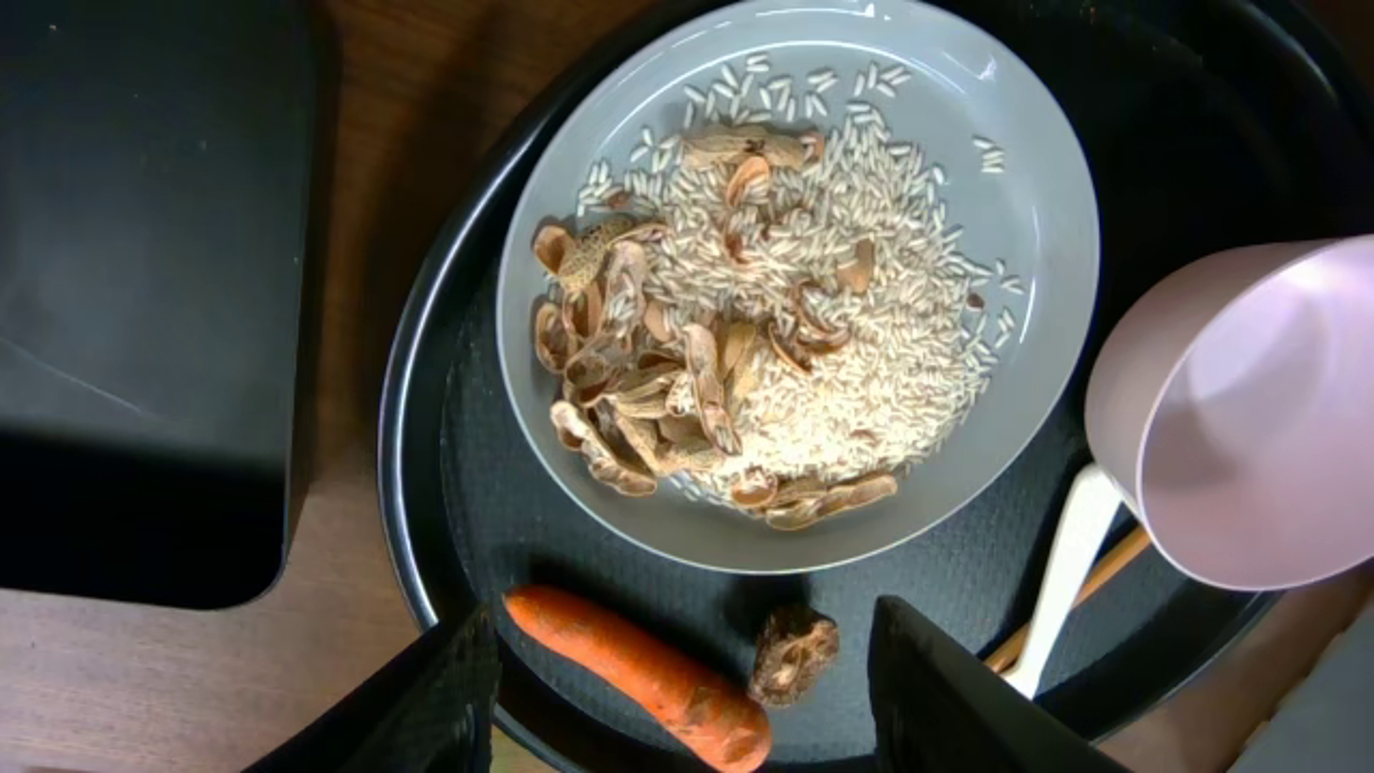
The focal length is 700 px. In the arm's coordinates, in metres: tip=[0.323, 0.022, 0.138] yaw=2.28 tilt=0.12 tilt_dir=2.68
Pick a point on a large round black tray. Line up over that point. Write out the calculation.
Large round black tray: at (1214, 104)
Spot straight below the gripper: (641, 328)
Gap right in the image: about 0.184 m
Gap up in the image: about 0.065 m
Image right, in the arm's axes = (cos(yaw), sin(yaw)) = (cos(2.28), sin(2.28)) = (-0.651, 0.759)
Image up, in the arm's axes = (-sin(yaw), cos(yaw)) = (-0.759, -0.651)
Move = gap right * image right + gap up * image up = 0.184 * (-0.651, 0.759) + 0.065 * (-0.759, -0.651) = (-0.169, 0.097) m
Target = tip + move = (0.323, 0.022) + (-0.169, 0.097) = (0.154, 0.119) m
Length of the move = sqrt((-0.169)^2 + 0.097^2) = 0.195 m
Lined up before the move (within 0.02 m)? 0.195 >= 0.02, so no
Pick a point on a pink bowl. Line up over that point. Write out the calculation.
Pink bowl: at (1233, 372)
Spot straight below the gripper: (641, 328)
Gap right in the image: about 0.220 m
Gap up in the image: about -0.027 m
Image right, in the arm's axes = (cos(yaw), sin(yaw)) = (cos(2.28), sin(2.28)) = (-0.651, 0.759)
Image up, in the arm's axes = (-sin(yaw), cos(yaw)) = (-0.759, -0.651)
Move = gap right * image right + gap up * image up = 0.220 * (-0.651, 0.759) + (-0.027) * (-0.759, -0.651) = (-0.123, 0.185) m
Target = tip + move = (0.323, 0.022) + (-0.123, 0.185) = (0.200, 0.207) m
Length of the move = sqrt((-0.123)^2 + 0.185^2) = 0.222 m
Lined up before the move (within 0.02 m)? 0.222 >= 0.02, so no
